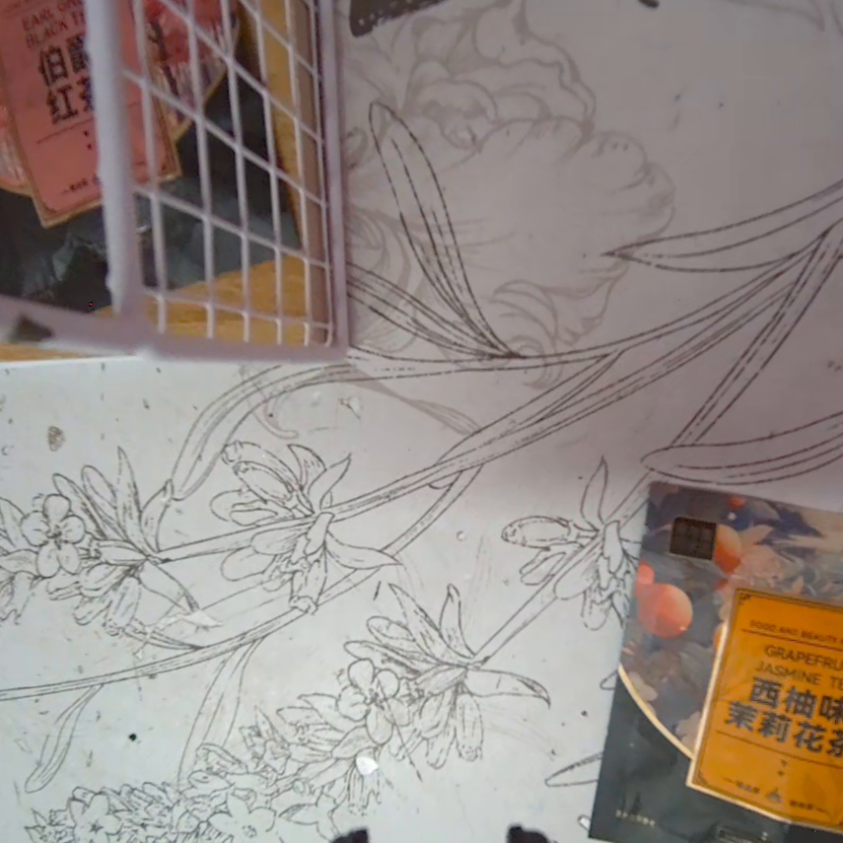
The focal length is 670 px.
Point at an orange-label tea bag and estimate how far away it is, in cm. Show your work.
Location: (809, 663)
Edge pixels: (771, 815), (824, 603)
Span in the image = sqrt((824 - 771)^2 + (815 - 603)^2) = 219 px
Physical span: about 5.0 cm
Depth = focal length * physical span / span in the image = 670 * 5.0 / 219 = 15.3 cm
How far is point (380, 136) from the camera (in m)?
0.156
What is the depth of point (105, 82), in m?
0.081
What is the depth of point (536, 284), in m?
0.155
